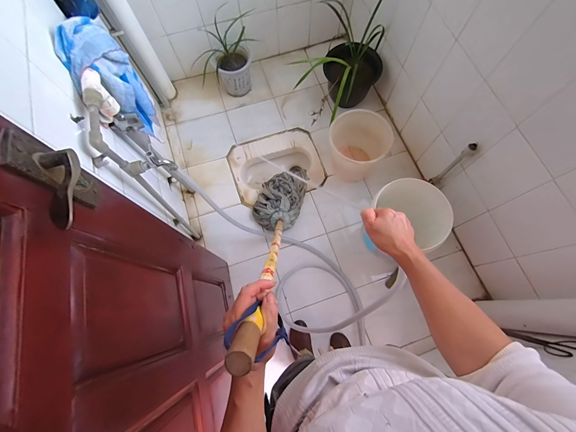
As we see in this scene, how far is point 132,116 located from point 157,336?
0.676 m

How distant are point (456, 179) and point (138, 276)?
4.175ft

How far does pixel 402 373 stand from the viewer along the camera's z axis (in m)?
0.345

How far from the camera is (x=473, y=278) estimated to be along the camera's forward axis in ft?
4.208

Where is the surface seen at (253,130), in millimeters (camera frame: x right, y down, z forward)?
(-196, -493, 1585)

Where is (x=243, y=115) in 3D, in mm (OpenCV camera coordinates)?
(-260, -589, 1608)

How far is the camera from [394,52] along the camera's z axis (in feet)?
4.415

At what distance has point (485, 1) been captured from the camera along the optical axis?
845 millimetres

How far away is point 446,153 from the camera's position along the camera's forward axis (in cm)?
121.9

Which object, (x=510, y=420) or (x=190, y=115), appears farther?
(x=190, y=115)

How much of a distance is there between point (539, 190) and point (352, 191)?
762mm

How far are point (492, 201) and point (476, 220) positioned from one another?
127 millimetres

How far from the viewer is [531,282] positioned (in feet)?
3.313

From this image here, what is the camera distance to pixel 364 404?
10.16 inches

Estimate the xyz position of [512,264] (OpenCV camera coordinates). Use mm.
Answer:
(897, 194, 1065)

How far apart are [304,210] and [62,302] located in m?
1.146

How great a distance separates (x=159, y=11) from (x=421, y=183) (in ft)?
4.664

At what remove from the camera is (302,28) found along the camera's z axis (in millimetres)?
1620

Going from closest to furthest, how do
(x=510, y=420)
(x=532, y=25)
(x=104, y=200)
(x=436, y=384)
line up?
(x=510, y=420) → (x=436, y=384) → (x=104, y=200) → (x=532, y=25)

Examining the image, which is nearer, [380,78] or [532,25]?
[532,25]

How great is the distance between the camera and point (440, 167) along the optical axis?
127.2cm

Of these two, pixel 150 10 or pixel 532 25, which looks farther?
pixel 150 10

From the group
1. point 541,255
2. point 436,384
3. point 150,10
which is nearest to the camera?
point 436,384
